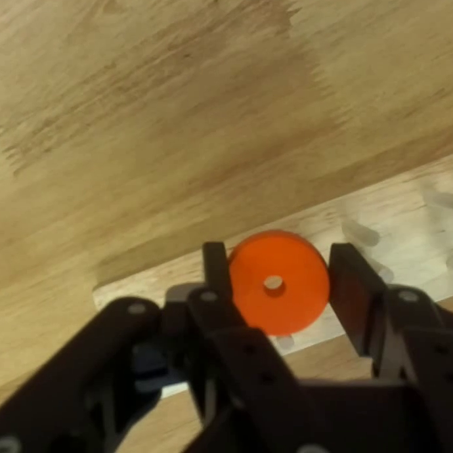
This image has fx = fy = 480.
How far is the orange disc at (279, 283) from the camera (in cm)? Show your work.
Physical size ≈ 3.7 cm
Edges: (243, 240), (313, 323)
Size in the image = sqrt((313 - 243)^2 + (323 - 240)^2) = 109 px
Depth = focal length * physical size / size in the image = 480 * 3.7 / 109 = 16.3 cm
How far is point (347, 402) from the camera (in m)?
0.09
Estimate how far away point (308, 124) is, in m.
0.20
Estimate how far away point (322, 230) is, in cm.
20.4
